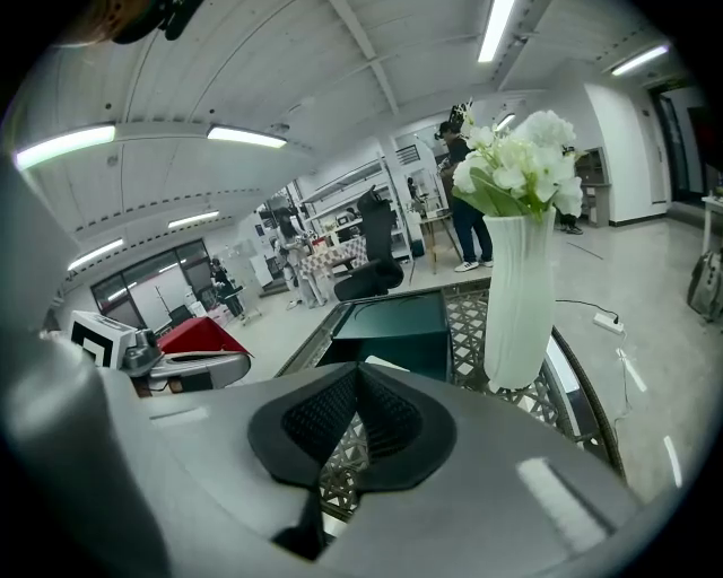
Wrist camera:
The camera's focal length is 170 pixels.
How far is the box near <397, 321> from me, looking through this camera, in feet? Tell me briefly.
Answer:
I'd say 1.1 ft.
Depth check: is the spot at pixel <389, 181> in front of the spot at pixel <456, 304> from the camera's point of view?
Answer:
No.
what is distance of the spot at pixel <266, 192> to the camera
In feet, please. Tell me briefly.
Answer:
I'd say 13.2 ft.
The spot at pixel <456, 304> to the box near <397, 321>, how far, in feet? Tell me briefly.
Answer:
About 0.7 ft apart.
